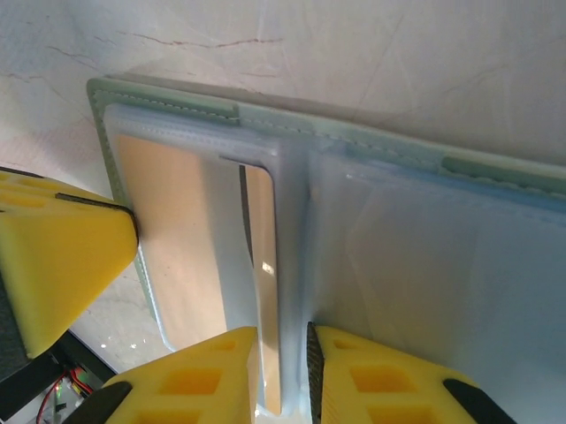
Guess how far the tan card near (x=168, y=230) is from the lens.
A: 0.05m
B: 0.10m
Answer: B
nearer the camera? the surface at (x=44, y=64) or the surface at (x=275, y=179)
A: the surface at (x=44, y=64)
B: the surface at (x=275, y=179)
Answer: B
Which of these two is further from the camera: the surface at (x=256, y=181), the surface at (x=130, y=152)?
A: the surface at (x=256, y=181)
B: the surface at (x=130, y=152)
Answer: B
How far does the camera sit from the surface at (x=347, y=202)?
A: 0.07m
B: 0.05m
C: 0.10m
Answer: A
